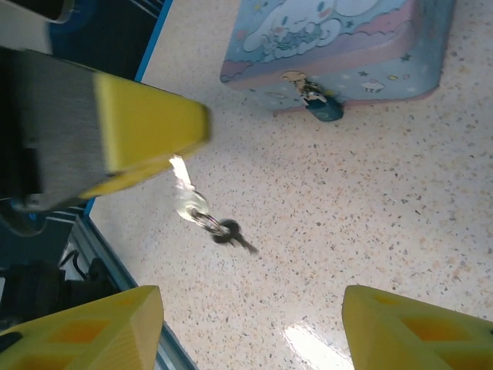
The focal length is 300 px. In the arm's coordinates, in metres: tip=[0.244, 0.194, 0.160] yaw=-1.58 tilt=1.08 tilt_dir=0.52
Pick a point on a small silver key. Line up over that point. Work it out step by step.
Small silver key: pixel (179, 176)
Where the gripper would land: (411, 307)
Error right in the picture ≈ -0.032 m
Error up in the picture ≈ 0.050 m
Picture right, in the arm's axes = (cos(yaw), sin(yaw)) = (cos(-1.58), sin(-1.58)) = (-0.009, -1.000)
Picture up, in the arm's axes = (-sin(yaw), cos(yaw)) = (1.000, -0.009)
Move = error right × picture right + error up × picture up = -0.032 × (-0.009, -1.000) + 0.050 × (1.000, -0.009) = (0.050, 0.032) m
Target = tip + move = (0.244, 0.194) + (0.050, 0.032) = (0.294, 0.226) m
Length of the move = √(0.050² + 0.032²) = 0.059 m
Already lined up (within 0.02 m)? 0.059 ≥ 0.02, so no
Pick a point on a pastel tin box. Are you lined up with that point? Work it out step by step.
Pastel tin box: pixel (339, 46)
Where the gripper would land: (411, 307)
Error right in the picture ≈ 0.013 m (measured in the arm's xy plane; from this camera angle, the point appears left of the landing spot)
Error up in the picture ≈ 0.158 m
Picture right, in the arm's axes = (cos(yaw), sin(yaw)) = (cos(-1.58), sin(-1.58)) = (-0.009, -1.000)
Picture up, in the arm's axes = (-sin(yaw), cos(yaw)) = (1.000, -0.009)
Move = error right × picture right + error up × picture up = 0.013 × (-0.009, -1.000) + 0.158 × (1.000, -0.009) = (0.158, -0.014) m
Target = tip + move = (0.244, 0.194) + (0.158, -0.014) = (0.402, 0.180) m
Length of the move = √(0.158² + (-0.014)²) = 0.159 m
Lined up (within 0.02 m)? 0.159 ≥ 0.02, so no
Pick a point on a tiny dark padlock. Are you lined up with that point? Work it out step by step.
Tiny dark padlock: pixel (324, 106)
Where the gripper would land: (411, 307)
Error right in the picture ≈ -0.028 m
Error up in the picture ≈ 0.160 m
Picture right, in the arm's axes = (cos(yaw), sin(yaw)) = (cos(-1.58), sin(-1.58)) = (-0.009, -1.000)
Picture up, in the arm's axes = (-sin(yaw), cos(yaw)) = (1.000, -0.009)
Move = error right × picture right + error up × picture up = -0.028 × (-0.009, -1.000) + 0.160 × (1.000, -0.009) = (0.160, 0.027) m
Target = tip + move = (0.244, 0.194) + (0.160, 0.027) = (0.404, 0.221) m
Length of the move = √(0.160² + 0.027²) = 0.162 m
Lined up (within 0.02 m)? 0.162 ≥ 0.02, so no
